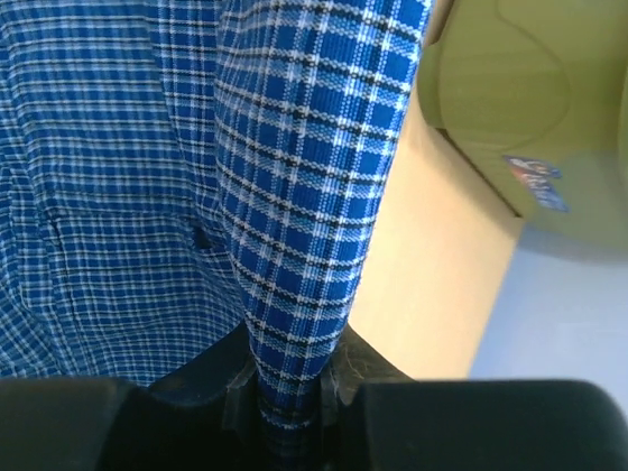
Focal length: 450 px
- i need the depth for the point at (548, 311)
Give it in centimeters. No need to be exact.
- 55 cm.
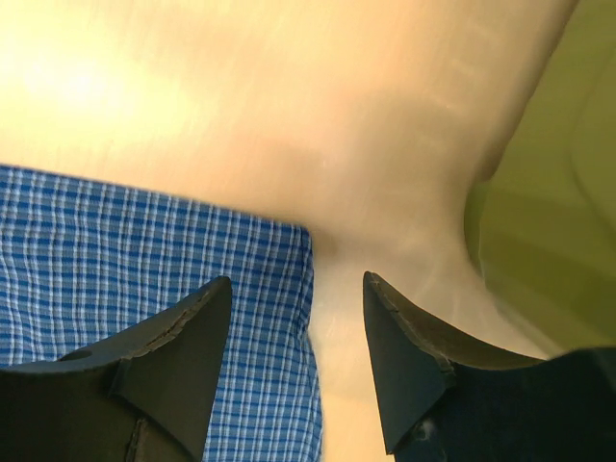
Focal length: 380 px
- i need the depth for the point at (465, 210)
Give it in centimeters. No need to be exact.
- 19 cm.
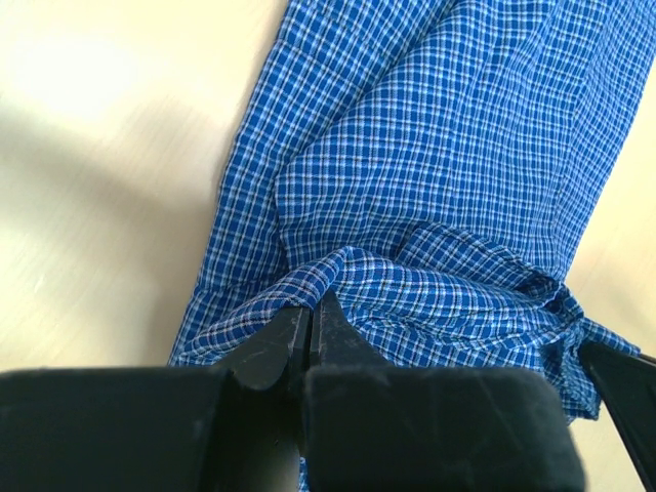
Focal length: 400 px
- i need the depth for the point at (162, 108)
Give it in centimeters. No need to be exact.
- 16 cm.
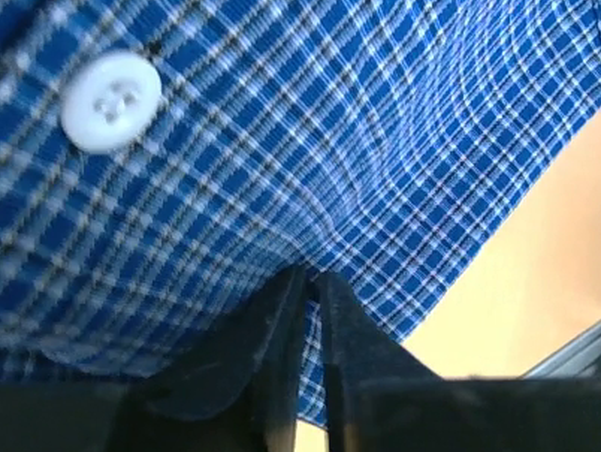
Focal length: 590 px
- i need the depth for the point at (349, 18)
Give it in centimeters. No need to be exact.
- 11 cm.
